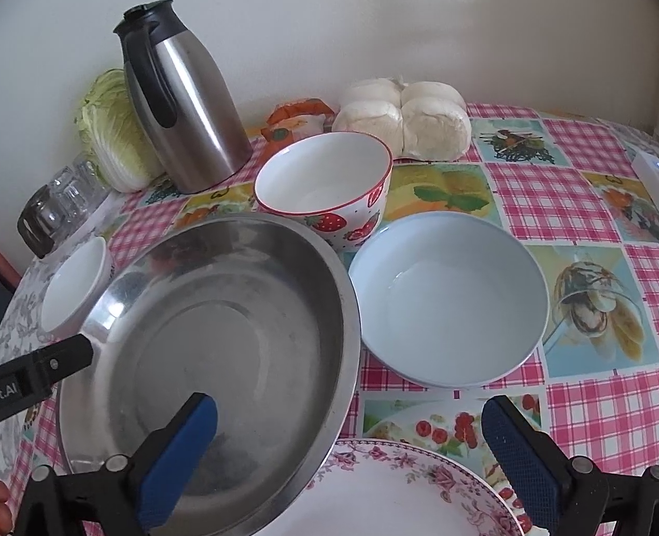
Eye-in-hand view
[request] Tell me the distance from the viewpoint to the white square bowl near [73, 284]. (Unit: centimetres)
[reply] Approx. 29.2 cm.
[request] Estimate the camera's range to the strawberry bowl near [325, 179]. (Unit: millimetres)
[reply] Approx. 308 mm.
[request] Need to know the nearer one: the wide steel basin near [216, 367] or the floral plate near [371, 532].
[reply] The floral plate.
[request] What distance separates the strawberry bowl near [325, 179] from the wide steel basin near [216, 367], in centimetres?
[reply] Approx. 20.2 cm.
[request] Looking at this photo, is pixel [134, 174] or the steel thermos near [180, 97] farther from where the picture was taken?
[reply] Pixel [134, 174].
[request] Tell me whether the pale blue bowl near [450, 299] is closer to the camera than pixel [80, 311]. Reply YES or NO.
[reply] YES.
